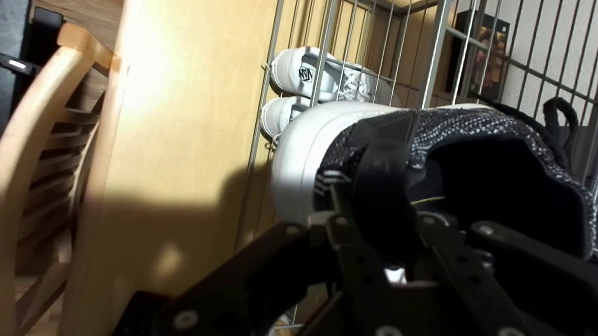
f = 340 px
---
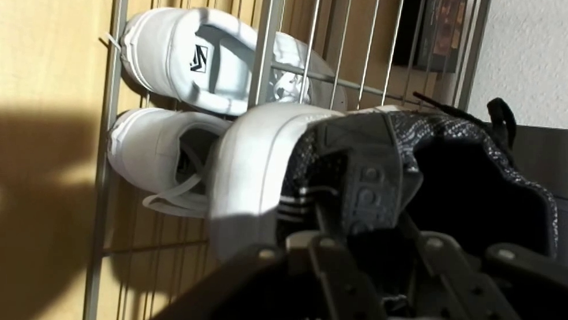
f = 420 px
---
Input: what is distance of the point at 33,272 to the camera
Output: Approx. 39.3 centimeters.
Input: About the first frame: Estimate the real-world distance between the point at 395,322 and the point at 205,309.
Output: Approx. 4.5 centimeters.
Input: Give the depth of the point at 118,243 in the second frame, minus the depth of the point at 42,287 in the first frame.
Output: -12.4 centimeters.
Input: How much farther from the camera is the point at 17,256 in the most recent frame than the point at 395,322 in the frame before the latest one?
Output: 30.8 centimeters.
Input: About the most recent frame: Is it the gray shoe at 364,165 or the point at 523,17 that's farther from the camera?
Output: The point at 523,17.
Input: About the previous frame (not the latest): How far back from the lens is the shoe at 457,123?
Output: Approx. 15.7 centimeters.
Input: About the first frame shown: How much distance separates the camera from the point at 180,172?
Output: Approx. 61.3 centimeters.
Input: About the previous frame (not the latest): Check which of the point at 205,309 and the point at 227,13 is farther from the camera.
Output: The point at 227,13.
